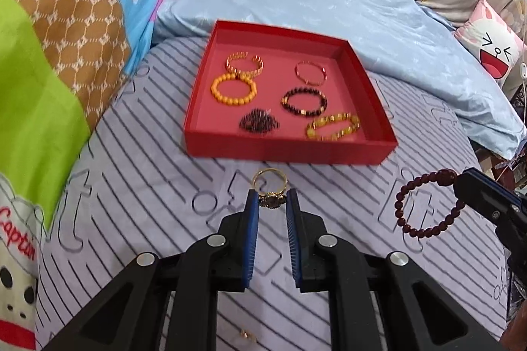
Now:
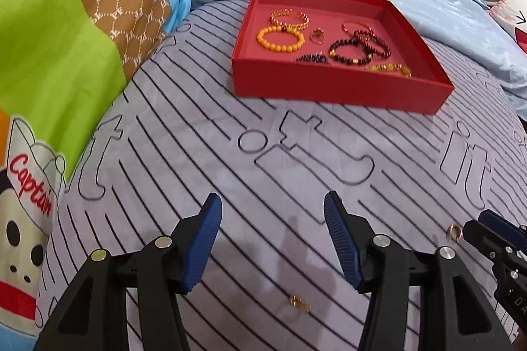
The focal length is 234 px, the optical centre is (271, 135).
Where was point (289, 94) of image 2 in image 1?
[237, 156]
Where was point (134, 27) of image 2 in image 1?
[95, 77]
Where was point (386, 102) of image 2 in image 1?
[330, 159]
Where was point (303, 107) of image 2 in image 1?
[250, 166]
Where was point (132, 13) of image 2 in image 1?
[92, 64]
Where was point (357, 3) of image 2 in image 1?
[314, 44]
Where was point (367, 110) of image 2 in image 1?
[311, 167]
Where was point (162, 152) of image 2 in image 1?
[127, 211]
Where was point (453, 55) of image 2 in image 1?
[408, 91]
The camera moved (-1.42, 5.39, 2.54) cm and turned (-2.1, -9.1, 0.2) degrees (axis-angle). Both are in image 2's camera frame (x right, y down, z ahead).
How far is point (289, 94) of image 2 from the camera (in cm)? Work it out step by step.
In image 1: (237, 156)
Lens distortion: small
Corrected for the turn = (237, 156) rotated by (2.1, 9.1, -0.2) degrees = (275, 147)
Parallax in y = 147 - 94 = 53 px
Pixels from centre = 147 - 135 = 12 px
Depth = (focal length * move down - pixels from centre * move ahead) / parallax = (234 * 5.39 - 12 * 2.54) / 53 = (1261.26 - 30.48) / 53 = 1230.78 / 53 = 23.2 cm
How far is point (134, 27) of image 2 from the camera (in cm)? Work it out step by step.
In image 1: (95, 77)
Lens distortion: too large to triangulate
Estimated depth ≈ 23.3 cm
